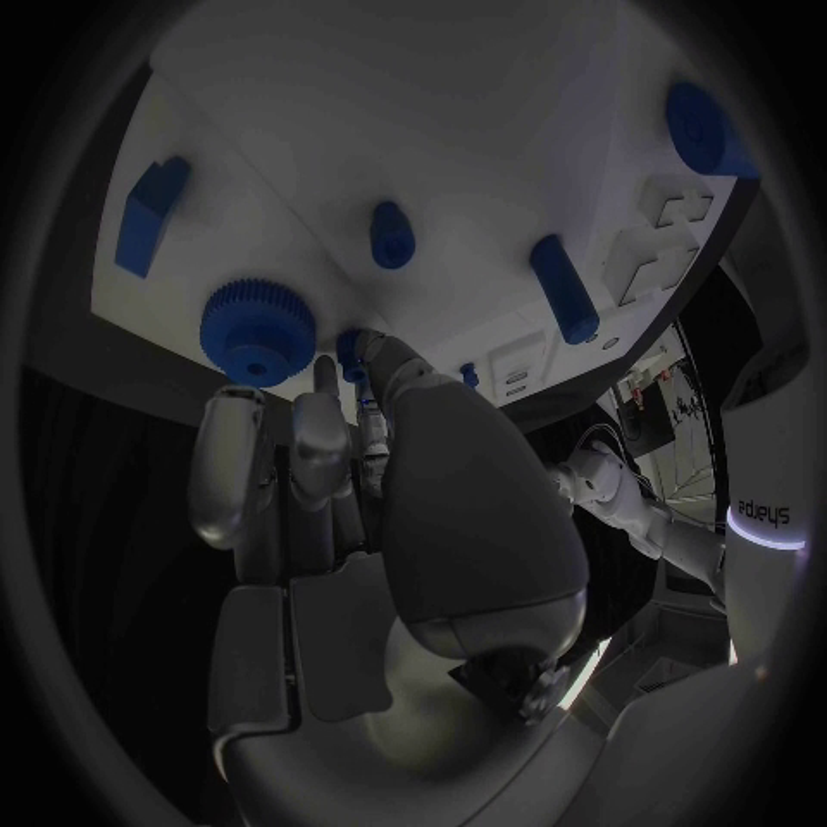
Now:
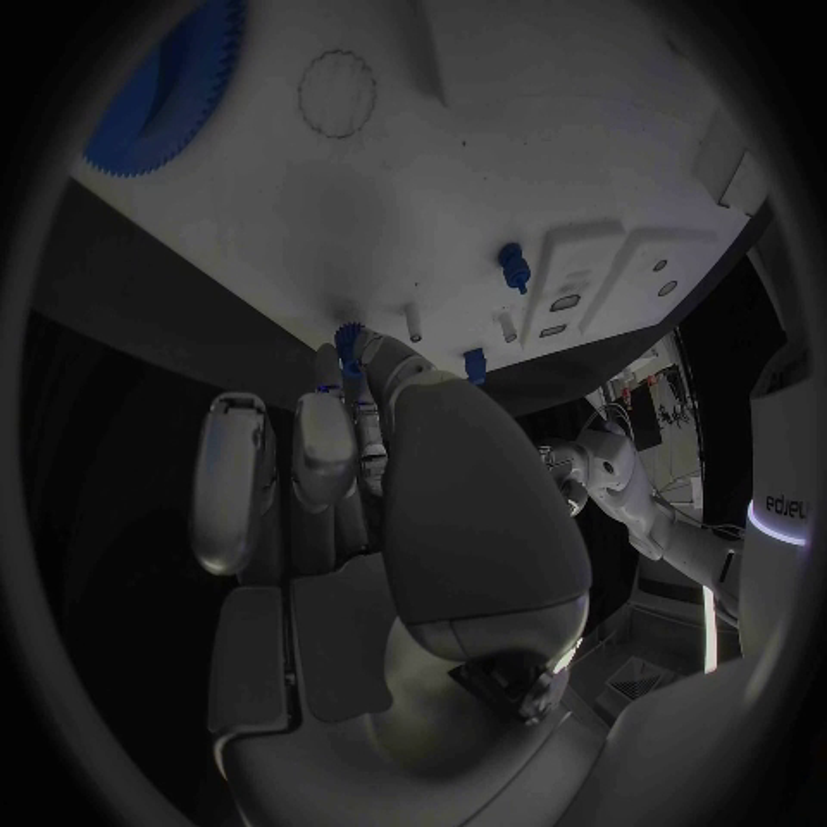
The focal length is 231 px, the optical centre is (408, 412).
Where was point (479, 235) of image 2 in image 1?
[444, 366]
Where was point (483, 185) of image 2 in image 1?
[440, 350]
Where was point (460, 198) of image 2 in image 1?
[428, 358]
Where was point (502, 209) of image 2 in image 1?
[454, 354]
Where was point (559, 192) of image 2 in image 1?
[489, 337]
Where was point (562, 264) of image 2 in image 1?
[503, 365]
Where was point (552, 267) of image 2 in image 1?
[496, 369]
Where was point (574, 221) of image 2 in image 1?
[506, 342]
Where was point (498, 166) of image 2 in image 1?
[446, 342]
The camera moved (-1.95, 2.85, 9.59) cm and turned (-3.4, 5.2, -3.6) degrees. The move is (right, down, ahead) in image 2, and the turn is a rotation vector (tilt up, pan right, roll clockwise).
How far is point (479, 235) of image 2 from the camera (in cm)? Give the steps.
In image 1: (444, 366)
Lens distortion: too large to triangulate
Depth by eye: about 9.9 cm
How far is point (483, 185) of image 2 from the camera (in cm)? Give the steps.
In image 1: (440, 350)
Lens distortion: too large to triangulate
Depth by eye: about 7.5 cm
